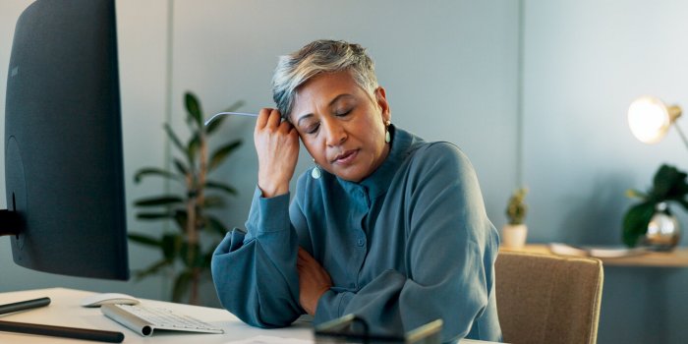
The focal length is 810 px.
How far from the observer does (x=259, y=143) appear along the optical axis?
1895 millimetres

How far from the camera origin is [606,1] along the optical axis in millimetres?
4051

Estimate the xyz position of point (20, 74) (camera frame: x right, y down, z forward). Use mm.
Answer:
(-594, -179, 1487)

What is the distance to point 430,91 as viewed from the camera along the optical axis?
13.6ft

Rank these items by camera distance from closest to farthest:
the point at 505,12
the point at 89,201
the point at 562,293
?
the point at 89,201, the point at 562,293, the point at 505,12

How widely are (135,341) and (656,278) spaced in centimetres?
315

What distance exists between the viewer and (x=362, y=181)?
5.90ft

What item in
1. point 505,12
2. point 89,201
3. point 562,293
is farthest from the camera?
point 505,12

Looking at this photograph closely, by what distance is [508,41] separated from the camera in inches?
159

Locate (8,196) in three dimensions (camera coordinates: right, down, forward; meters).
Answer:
(-0.66, 0.05, 1.58)

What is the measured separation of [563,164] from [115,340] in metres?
3.03

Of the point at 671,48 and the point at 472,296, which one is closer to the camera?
the point at 472,296

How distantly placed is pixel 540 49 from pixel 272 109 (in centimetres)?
243

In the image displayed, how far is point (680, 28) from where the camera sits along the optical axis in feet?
13.3

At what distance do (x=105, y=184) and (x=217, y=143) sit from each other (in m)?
3.21

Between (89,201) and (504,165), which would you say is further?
(504,165)

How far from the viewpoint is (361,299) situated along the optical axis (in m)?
1.56

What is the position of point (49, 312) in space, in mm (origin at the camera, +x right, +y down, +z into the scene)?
(-662, 315, 1823)

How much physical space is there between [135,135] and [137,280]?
800 mm

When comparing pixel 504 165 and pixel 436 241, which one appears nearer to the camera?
pixel 436 241

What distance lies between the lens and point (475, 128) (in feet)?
13.4

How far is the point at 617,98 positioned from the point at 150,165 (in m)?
2.53

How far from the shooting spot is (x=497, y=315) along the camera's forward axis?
1.86 meters
